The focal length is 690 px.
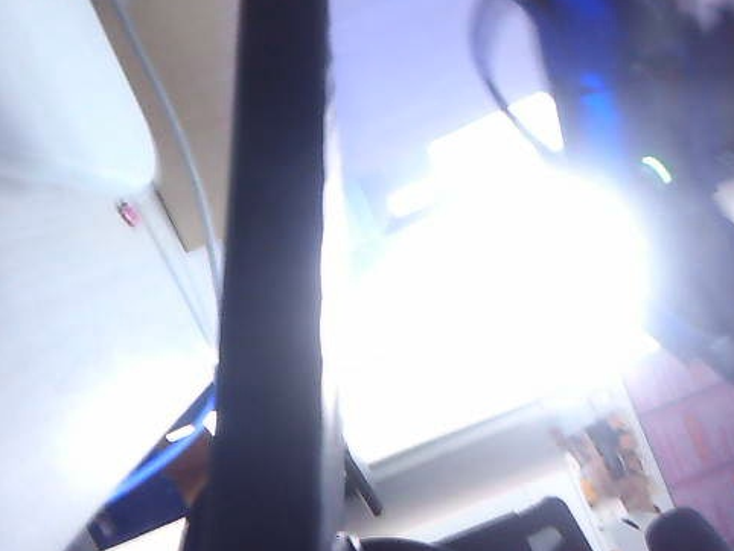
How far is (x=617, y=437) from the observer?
194.4cm

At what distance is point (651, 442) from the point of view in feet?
6.340

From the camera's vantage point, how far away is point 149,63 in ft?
1.787

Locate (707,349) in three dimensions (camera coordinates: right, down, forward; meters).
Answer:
(0.155, 0.034, 0.320)

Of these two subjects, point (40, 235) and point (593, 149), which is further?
point (40, 235)

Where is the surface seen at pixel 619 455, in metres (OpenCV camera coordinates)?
(0.704, 0.505, 1.959)

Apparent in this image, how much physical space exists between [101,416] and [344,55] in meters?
0.324

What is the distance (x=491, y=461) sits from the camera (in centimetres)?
200.5

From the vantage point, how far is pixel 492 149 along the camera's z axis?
633mm

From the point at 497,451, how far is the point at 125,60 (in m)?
1.696

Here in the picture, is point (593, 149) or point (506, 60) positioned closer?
point (593, 149)

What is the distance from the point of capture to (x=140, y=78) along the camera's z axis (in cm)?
54.7

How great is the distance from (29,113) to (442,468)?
1.888 m

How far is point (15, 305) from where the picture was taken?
310 mm

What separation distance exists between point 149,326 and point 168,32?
24.8cm

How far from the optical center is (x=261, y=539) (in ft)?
0.228

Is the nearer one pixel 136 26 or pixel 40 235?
pixel 40 235

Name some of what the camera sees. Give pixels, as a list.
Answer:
- drive [271, 308]
